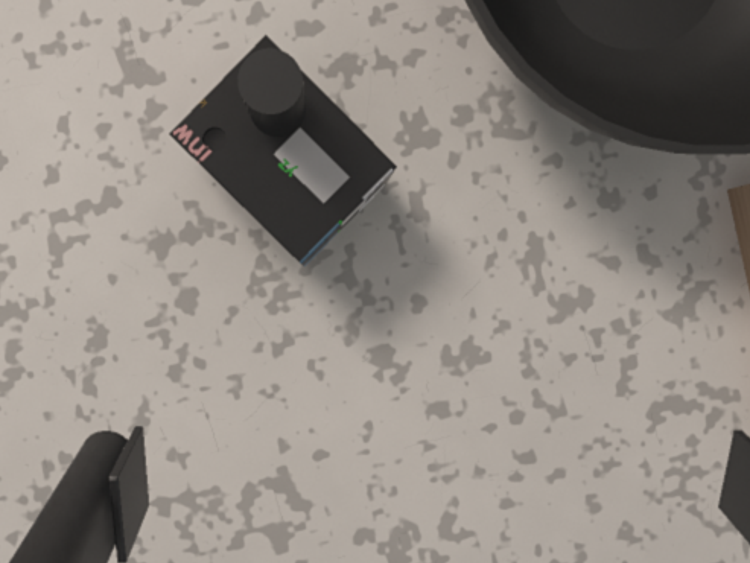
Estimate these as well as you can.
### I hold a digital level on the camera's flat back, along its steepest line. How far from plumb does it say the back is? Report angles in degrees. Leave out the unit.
86

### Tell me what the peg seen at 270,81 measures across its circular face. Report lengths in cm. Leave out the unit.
2.0

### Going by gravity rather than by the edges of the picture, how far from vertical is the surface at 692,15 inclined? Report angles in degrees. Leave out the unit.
89

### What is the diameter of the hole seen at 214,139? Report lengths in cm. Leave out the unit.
0.8

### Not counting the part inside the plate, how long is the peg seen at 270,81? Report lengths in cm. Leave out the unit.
3.6

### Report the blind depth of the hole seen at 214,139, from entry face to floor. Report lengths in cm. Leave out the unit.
0.3

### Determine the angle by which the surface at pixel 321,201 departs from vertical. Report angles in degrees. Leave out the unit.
90

